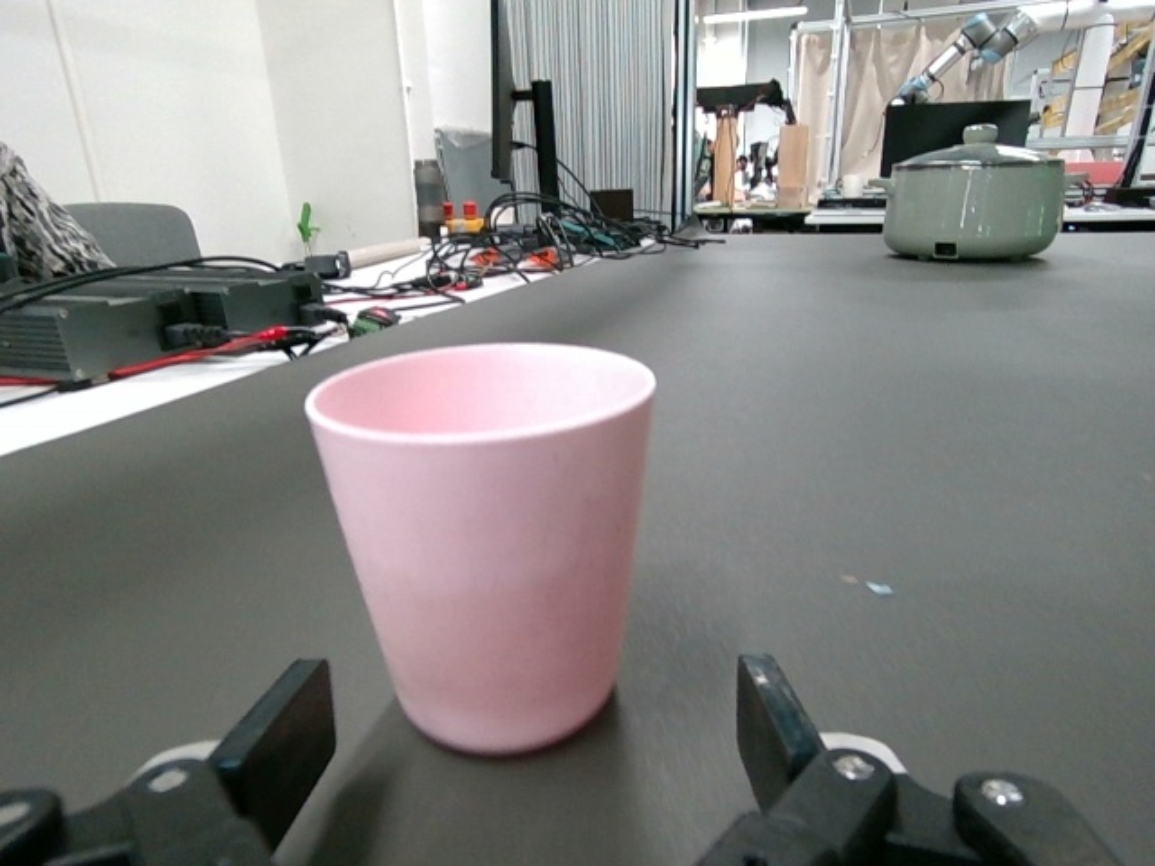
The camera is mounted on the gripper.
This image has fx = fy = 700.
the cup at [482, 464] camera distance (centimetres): 12
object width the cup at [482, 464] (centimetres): 6
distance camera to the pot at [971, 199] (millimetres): 994
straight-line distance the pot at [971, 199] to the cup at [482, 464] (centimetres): 110
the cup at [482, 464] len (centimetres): 10
